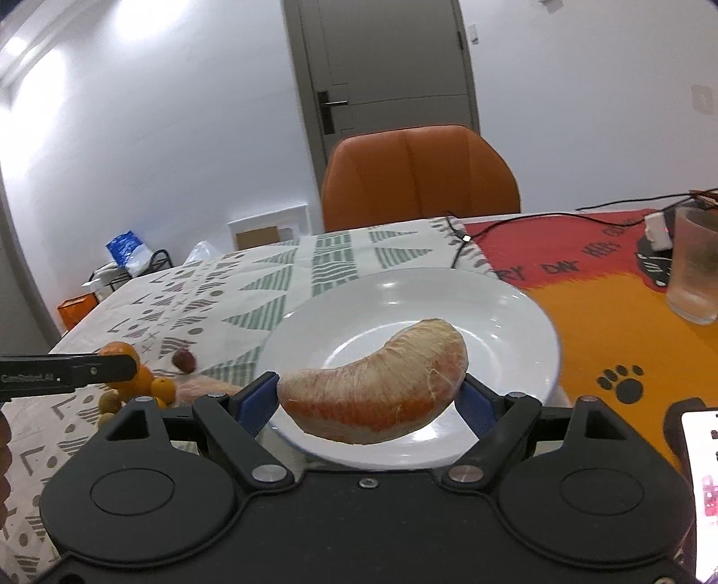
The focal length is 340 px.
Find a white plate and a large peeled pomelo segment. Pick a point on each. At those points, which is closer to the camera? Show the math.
White plate: pixel (516, 314), depth ≈ 23.4 cm
Large peeled pomelo segment: pixel (374, 391), depth ≈ 11.5 cm
Depths: 11.5 < 23.4
Closer: large peeled pomelo segment
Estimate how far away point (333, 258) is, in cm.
45.2
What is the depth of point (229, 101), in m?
1.42
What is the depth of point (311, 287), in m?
0.39
